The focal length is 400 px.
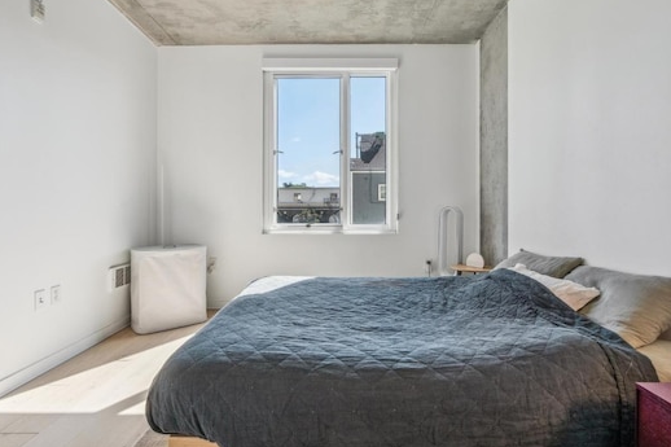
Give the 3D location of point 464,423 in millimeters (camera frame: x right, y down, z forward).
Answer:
(396, 612, 1251)

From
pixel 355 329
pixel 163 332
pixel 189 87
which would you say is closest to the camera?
pixel 355 329

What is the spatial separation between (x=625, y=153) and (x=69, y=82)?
3305mm

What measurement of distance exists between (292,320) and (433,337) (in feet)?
1.96

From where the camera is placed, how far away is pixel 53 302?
257 cm

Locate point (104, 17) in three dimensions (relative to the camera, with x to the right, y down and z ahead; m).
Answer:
(-1.78, -1.58, 3.04)

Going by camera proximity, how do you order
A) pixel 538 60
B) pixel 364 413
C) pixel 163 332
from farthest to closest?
pixel 163 332 → pixel 538 60 → pixel 364 413

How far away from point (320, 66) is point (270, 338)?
3.05 m

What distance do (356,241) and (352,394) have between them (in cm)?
271

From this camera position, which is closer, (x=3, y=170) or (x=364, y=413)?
(x=364, y=413)

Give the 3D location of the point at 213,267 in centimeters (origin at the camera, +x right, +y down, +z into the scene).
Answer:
(-120, 43, 395)

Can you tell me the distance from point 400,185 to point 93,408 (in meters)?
2.91

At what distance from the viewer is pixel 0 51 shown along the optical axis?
2134 mm

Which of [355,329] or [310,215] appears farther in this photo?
[310,215]

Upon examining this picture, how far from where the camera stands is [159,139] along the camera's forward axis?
12.9 feet

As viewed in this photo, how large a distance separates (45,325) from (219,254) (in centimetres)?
162

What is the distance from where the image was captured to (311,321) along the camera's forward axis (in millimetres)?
1738

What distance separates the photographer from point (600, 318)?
63.5 inches

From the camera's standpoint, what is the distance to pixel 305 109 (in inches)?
158

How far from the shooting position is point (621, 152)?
188cm

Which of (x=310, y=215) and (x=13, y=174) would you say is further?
(x=310, y=215)

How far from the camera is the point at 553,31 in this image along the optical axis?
2443mm

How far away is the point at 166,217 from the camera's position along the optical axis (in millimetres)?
3944
